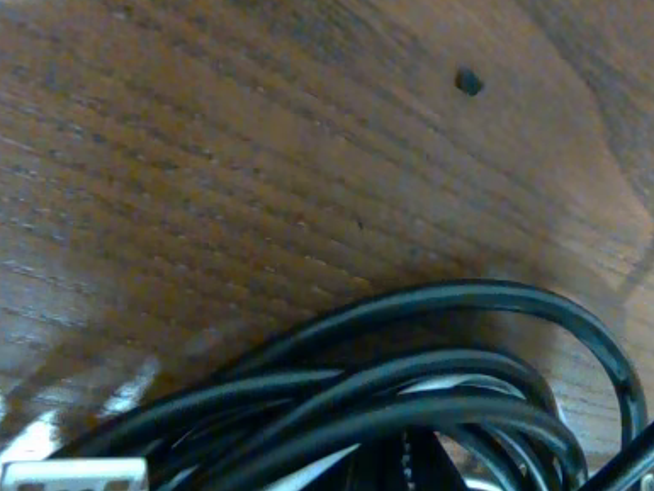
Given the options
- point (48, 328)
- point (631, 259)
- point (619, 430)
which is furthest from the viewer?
point (619, 430)

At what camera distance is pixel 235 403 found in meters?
0.07

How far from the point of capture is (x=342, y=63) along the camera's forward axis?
0.06 metres

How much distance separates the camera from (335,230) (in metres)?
0.07

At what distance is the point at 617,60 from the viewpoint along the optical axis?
0.07m

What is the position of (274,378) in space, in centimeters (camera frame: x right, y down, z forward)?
(-0.7, 1.8, 7.4)

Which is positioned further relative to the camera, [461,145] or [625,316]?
[625,316]

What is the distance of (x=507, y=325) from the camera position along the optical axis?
0.09 m

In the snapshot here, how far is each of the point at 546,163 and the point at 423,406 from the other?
0.04 m

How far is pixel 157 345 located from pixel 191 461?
16 millimetres

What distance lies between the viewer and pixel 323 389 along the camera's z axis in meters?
0.07

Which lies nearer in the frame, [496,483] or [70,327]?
[70,327]

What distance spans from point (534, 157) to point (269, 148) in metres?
0.04

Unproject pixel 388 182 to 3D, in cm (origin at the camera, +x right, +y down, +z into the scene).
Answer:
(0.8, -0.8, 7.0)

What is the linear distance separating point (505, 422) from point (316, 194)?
0.04 metres

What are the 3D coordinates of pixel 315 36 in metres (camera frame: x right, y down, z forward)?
(-0.001, -0.022, 0.059)

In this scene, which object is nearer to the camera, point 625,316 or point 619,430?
point 625,316

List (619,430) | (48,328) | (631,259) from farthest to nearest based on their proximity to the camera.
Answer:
(619,430), (631,259), (48,328)

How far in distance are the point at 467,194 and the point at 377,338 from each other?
2.5 cm

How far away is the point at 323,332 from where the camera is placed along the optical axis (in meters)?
0.08

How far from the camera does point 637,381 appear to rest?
0.341ft

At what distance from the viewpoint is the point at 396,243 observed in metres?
0.08

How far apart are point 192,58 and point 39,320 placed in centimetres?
3.5
